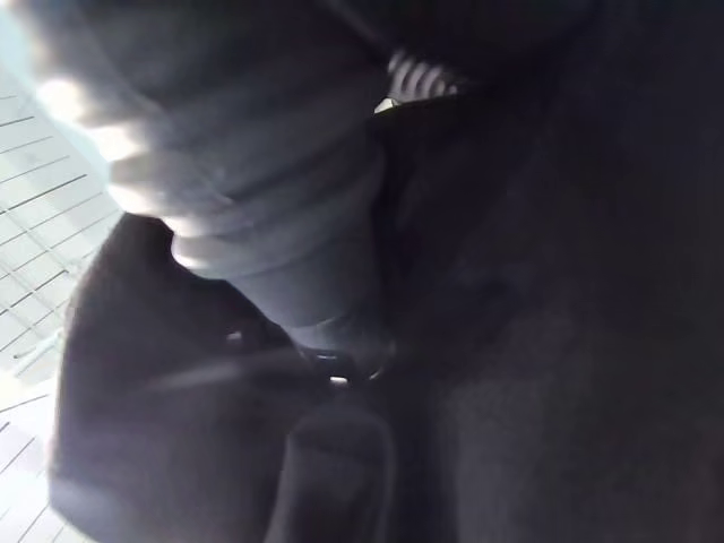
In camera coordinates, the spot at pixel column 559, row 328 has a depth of 0.088 m.
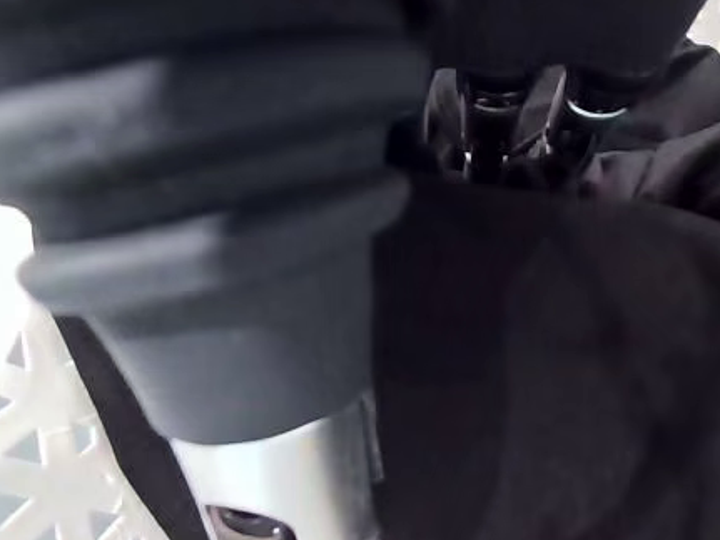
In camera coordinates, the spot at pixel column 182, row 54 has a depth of 0.046 m.
